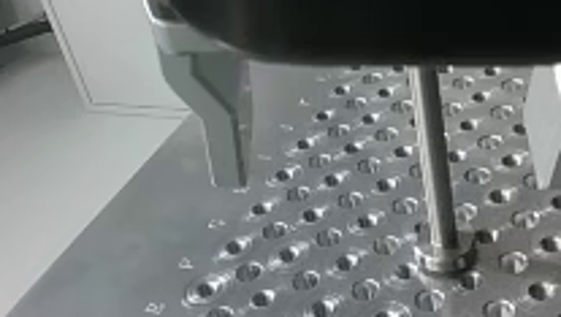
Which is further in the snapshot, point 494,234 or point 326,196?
point 326,196

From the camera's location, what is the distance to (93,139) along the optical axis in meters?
1.745

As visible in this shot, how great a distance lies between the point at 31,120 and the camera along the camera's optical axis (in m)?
1.869

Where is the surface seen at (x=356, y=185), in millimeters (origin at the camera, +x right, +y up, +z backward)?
(27, -10, -292)

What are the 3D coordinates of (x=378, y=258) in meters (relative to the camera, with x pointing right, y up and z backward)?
(0.031, -0.031, -0.259)

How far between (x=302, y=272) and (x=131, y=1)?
1.420 metres

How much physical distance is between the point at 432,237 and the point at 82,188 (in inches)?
56.10

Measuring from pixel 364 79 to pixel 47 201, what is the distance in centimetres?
133.6

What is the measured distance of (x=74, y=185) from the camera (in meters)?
1.621

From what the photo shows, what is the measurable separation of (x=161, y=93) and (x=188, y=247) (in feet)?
4.837

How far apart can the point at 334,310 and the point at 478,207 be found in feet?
0.200

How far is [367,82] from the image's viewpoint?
13.77 inches

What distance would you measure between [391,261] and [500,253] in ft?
0.109

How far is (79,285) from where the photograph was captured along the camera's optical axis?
0.280m

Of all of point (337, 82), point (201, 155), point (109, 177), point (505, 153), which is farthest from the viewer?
point (109, 177)

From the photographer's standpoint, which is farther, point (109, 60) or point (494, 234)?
point (109, 60)

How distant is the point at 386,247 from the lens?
0.861 feet

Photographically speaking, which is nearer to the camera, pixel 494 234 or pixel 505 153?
pixel 494 234

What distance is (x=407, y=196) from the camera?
281 millimetres

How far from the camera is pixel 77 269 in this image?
28.7 centimetres

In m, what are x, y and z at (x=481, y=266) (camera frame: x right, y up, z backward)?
(0.060, -0.033, -0.247)

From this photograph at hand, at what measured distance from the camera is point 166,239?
290mm

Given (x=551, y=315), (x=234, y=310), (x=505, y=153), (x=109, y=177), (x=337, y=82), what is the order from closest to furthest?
1. (x=551, y=315)
2. (x=234, y=310)
3. (x=505, y=153)
4. (x=337, y=82)
5. (x=109, y=177)
